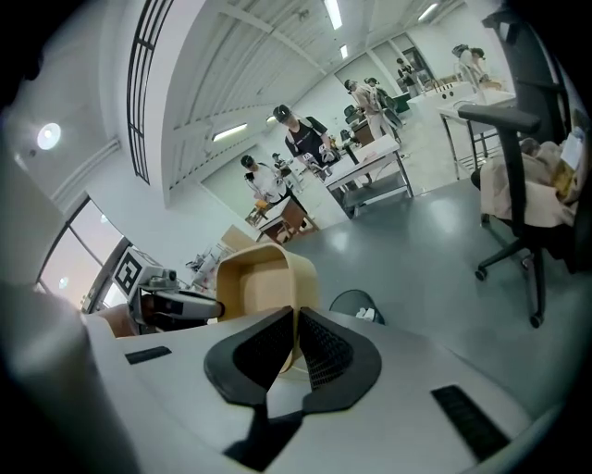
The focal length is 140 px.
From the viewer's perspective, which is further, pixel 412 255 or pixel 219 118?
pixel 219 118

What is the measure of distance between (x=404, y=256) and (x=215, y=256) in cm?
347.4

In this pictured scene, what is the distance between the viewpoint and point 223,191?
13.231 feet

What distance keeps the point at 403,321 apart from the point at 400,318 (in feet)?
0.08

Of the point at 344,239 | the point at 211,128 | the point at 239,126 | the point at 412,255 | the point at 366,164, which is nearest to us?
the point at 412,255

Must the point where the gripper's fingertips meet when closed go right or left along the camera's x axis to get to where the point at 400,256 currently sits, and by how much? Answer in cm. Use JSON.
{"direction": "right", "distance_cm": 67.3}

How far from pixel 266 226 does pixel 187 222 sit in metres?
2.66

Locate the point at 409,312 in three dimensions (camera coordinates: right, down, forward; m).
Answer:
(0.576, 0.378, 0.552)

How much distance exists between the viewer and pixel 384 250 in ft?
2.93

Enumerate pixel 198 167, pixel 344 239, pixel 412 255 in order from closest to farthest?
1. pixel 412 255
2. pixel 344 239
3. pixel 198 167

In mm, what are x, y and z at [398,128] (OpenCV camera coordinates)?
(1763, -1914, 1731)

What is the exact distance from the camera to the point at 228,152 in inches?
165.25

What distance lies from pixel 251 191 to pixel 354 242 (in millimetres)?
4529

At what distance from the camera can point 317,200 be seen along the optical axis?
310.3 centimetres

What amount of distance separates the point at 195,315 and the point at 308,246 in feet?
4.86

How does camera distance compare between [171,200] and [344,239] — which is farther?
[171,200]

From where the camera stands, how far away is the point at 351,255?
1.09 metres

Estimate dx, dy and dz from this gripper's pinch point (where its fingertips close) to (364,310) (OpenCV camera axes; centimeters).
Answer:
(39.2, 35.4, 58.8)

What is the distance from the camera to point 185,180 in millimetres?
3171

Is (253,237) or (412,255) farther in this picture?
(253,237)

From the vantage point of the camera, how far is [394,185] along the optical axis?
1.02 m

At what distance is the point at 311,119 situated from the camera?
1.28m

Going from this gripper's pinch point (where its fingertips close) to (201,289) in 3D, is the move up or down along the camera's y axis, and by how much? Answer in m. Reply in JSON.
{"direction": "down", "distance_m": 1.020}

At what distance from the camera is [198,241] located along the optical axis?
3.19m

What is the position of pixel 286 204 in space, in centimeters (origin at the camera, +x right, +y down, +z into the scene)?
(-13.5, -45.3, 181.1)

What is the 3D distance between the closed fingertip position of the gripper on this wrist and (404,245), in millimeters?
995

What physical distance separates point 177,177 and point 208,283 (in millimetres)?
2751
